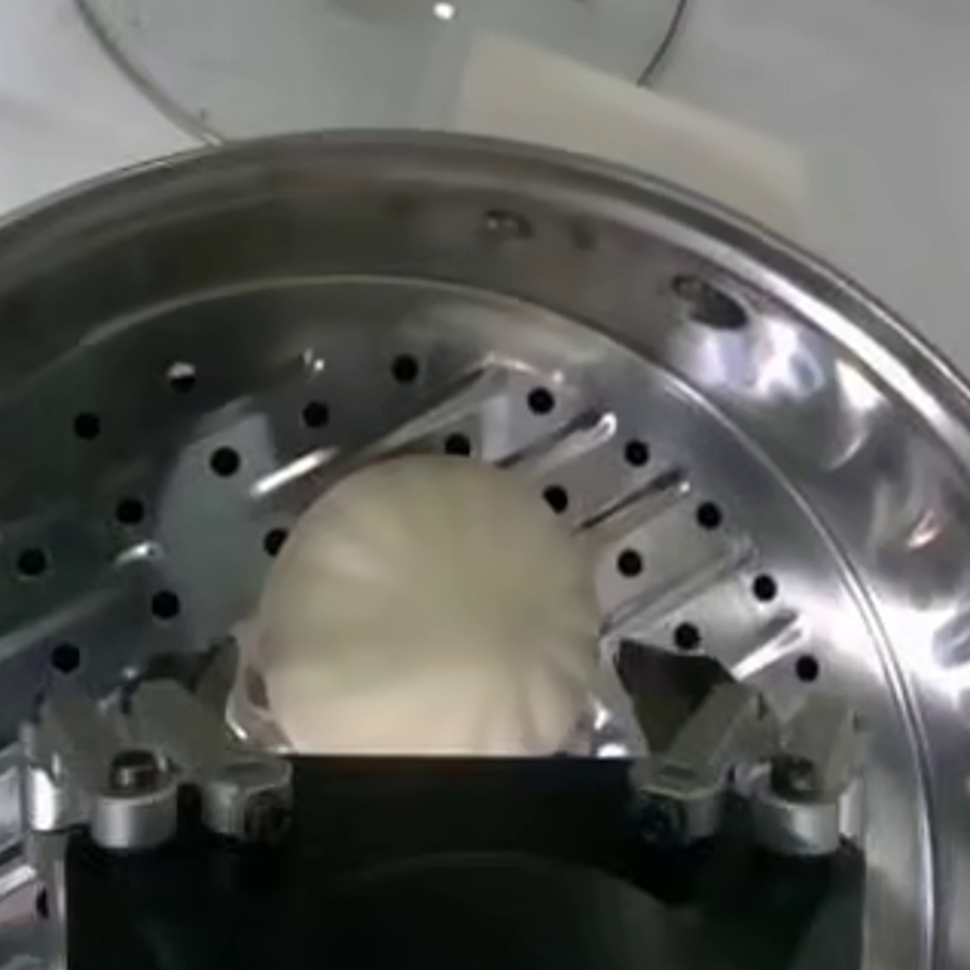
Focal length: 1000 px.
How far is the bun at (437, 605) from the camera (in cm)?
21.3
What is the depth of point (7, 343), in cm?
20.9
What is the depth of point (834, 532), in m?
0.246
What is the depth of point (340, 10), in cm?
41.2
